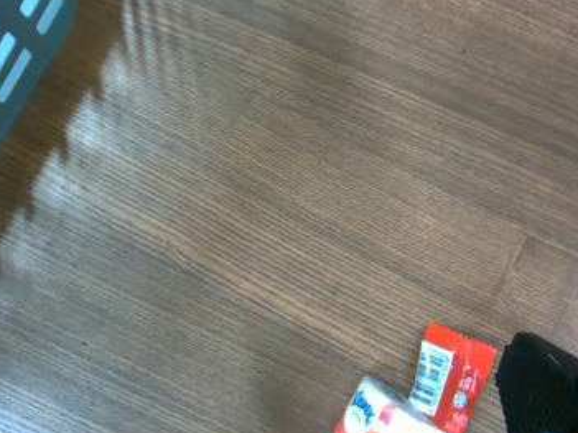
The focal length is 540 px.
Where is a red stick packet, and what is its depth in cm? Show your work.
Location: (455, 366)
Endpoints: (413, 387), (471, 411)
Size in pixels = √((471 − 413)² + (411 − 387)²) = 63 px
True size ≈ 3.0 cm
Distance = focal length × true size ÷ size in pixels = 540 × 3.0 ÷ 63 = 25.7 cm
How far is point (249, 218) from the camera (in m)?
0.285
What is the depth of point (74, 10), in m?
0.297
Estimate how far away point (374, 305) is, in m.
0.279
